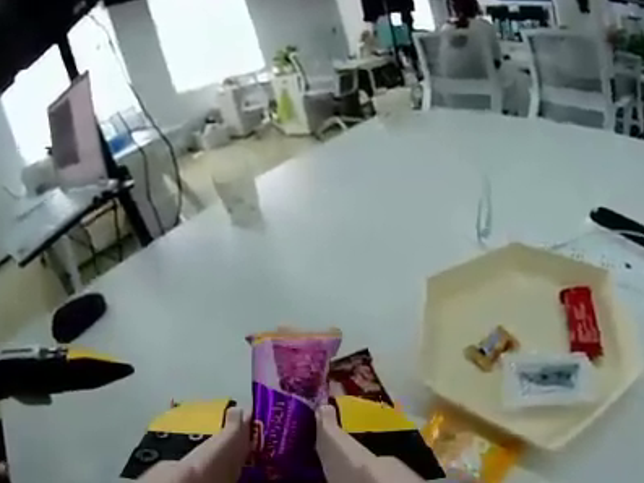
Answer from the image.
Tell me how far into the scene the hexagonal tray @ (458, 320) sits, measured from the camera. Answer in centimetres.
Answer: That's 29.0 centimetres.
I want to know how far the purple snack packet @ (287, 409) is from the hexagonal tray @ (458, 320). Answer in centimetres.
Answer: 22.8 centimetres or so.
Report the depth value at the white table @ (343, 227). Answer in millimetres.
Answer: That's 479 millimetres.
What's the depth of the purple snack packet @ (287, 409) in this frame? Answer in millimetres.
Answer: Maybe 107 millimetres.
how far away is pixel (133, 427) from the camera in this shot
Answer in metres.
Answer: Pixel (133, 427) sits about 0.249 metres away.
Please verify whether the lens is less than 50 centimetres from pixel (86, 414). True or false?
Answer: true
